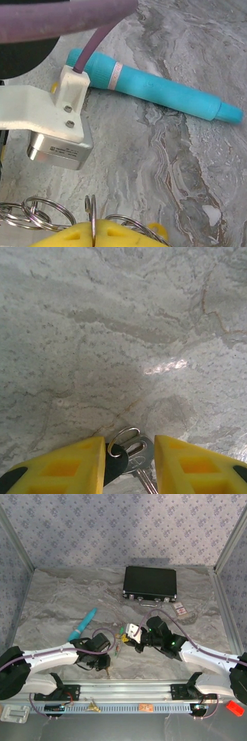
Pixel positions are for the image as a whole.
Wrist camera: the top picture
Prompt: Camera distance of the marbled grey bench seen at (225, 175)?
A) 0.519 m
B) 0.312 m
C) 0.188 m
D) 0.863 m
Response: B)

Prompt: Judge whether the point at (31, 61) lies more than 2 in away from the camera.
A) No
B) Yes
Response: B)

